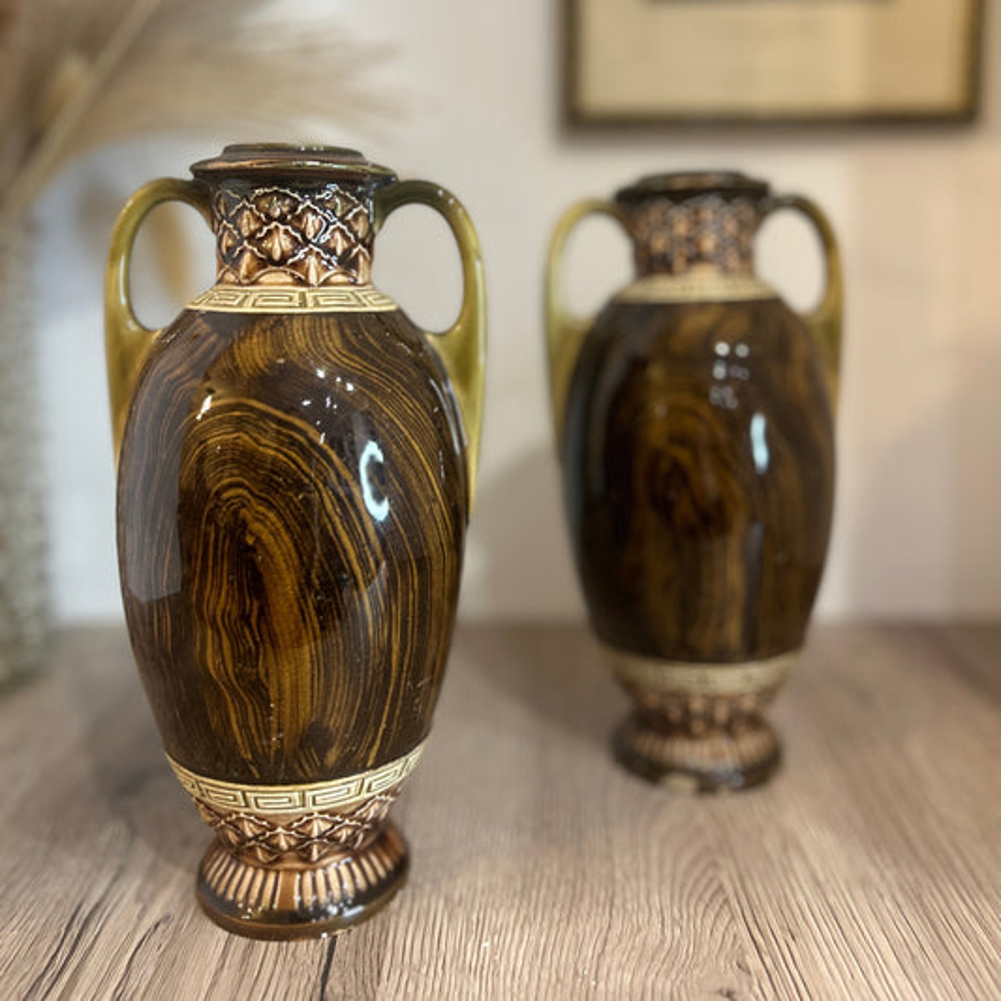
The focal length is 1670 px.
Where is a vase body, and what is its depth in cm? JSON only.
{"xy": [293, 543], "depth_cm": 57.1}
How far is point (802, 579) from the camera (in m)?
0.70
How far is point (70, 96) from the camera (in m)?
0.80
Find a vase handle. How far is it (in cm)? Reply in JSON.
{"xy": [470, 312], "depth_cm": 62.9}
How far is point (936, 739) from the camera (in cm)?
77.6
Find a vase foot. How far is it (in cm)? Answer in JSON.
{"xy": [303, 889], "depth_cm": 62.3}
